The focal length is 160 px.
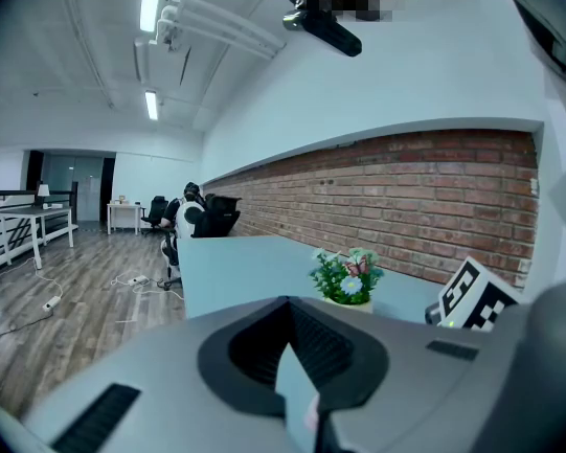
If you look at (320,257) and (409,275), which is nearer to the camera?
(320,257)

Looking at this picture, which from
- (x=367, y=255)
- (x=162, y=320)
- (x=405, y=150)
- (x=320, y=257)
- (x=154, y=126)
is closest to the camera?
(x=320, y=257)

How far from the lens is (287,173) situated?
1.313m

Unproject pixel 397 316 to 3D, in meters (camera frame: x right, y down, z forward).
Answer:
(0.305, 0.249, 0.337)

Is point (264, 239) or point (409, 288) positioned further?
point (264, 239)

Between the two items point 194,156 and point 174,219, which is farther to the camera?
point 194,156

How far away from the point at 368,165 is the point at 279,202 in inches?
32.23

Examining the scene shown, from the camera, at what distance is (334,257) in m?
0.301

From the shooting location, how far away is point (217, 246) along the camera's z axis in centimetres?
88.0

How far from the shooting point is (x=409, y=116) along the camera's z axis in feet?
1.480

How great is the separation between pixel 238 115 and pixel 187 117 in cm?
258.0

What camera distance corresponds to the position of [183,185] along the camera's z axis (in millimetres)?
4203

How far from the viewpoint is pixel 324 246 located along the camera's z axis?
100.3 cm

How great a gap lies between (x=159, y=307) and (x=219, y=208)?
1137mm

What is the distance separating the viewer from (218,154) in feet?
8.674

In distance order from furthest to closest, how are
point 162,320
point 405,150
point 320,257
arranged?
1. point 162,320
2. point 405,150
3. point 320,257

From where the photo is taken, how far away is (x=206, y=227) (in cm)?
132.6

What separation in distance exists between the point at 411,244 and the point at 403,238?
0.161ft

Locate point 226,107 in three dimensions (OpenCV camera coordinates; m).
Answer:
(-1.123, -2.301, 2.508)

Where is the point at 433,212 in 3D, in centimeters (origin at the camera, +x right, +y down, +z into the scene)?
(65.1, -5.2, 51.6)

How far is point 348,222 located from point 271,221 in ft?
2.639

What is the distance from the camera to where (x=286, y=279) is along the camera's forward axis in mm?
556

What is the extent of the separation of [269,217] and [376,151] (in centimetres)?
108.0
